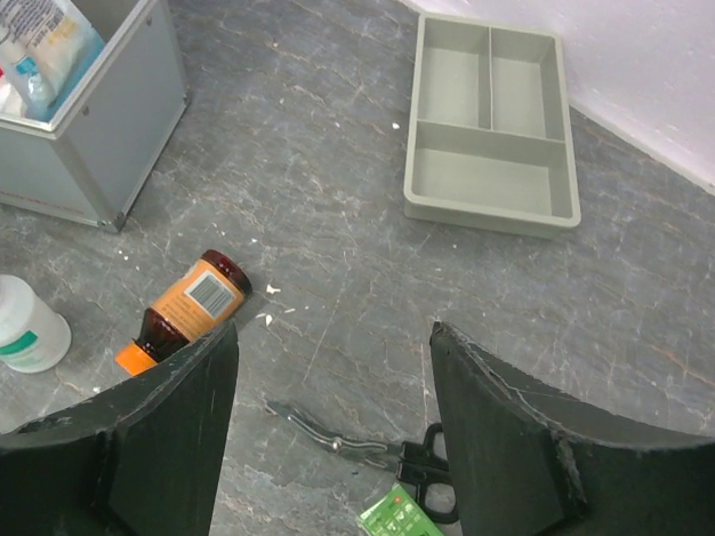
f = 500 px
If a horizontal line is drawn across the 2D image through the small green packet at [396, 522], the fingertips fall above it.
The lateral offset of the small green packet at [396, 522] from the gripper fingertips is 0.037 metres to the right.
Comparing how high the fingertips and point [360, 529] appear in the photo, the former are higher.
